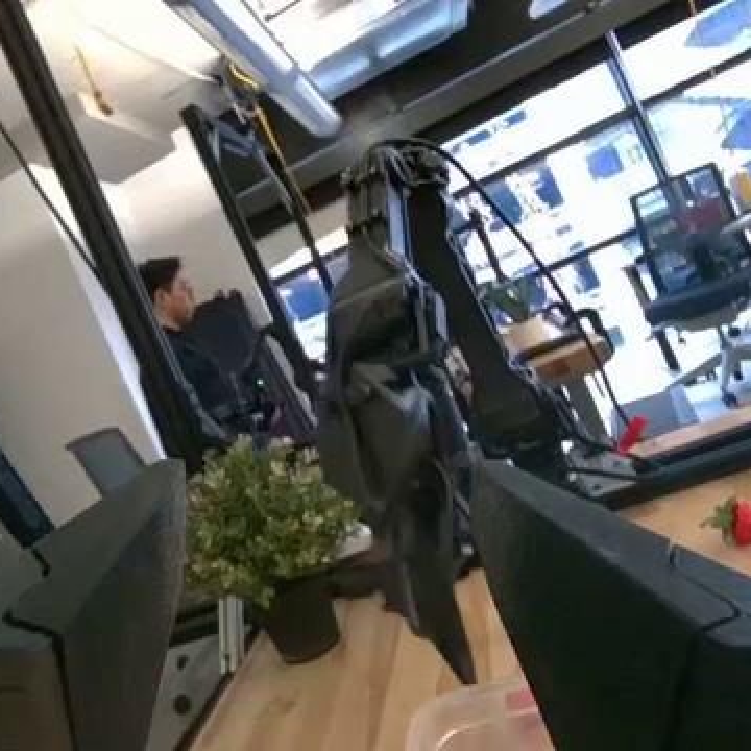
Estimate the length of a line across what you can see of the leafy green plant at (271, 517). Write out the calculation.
Real size ≈ 15.6 cm
Endpoints: (265, 608), (277, 443)
Size in the image = √((277 − 265)² + (608 − 443)²) = 165 px
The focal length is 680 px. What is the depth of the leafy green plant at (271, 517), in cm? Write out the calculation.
Distance from the camera = focal length × real size / size in the image = 680 × 15.6 / 165 = 64.3 cm
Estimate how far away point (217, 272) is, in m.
4.185
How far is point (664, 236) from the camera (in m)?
3.572
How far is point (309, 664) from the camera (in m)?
0.665
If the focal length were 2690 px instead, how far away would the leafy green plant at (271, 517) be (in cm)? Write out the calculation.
Distance from the camera = focal length × real size / size in the image = 2690 × 15.6 / 165 = 254.3 cm
